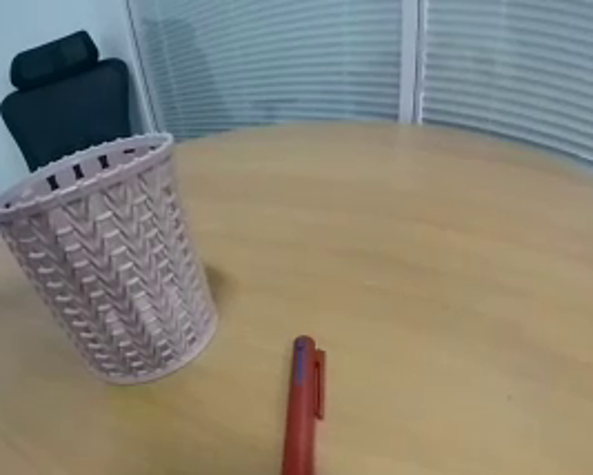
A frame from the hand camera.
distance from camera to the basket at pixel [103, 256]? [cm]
approx. 11.6 cm

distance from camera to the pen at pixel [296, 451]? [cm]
approx. 10.0 cm

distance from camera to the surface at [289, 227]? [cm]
approx. 28.5 cm

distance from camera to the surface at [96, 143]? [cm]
approx. 130.7 cm

